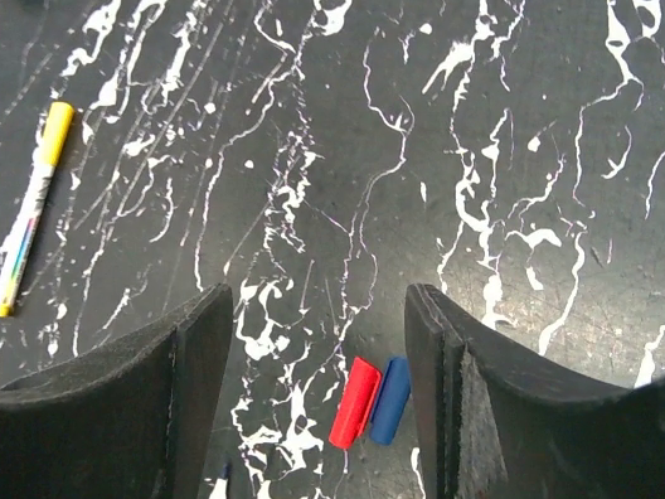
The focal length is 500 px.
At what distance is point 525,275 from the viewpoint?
0.233 meters

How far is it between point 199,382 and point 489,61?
0.743 feet

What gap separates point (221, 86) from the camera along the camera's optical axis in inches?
11.96

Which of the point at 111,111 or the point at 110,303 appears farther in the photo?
the point at 111,111

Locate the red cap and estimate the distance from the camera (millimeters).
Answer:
[355, 402], 235 millimeters

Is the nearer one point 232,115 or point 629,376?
point 629,376

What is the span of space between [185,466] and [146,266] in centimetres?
21.1

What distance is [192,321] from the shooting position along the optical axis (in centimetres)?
10.7

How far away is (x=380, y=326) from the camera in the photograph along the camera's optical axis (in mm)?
248

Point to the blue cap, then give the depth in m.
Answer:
(391, 400), 0.231 m

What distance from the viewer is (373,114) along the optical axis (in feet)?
0.889

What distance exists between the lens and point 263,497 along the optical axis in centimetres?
24.8

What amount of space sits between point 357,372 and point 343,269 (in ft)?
0.175

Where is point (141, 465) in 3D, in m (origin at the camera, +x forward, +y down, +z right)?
(0.077, 0.033, -0.029)

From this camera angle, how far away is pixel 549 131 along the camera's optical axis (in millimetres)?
242

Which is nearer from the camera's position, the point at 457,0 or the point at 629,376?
the point at 629,376

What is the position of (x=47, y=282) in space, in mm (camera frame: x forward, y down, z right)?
(311, 21, -178)

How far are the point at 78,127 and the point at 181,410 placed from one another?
29.3 centimetres

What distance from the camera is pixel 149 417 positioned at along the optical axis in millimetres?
80
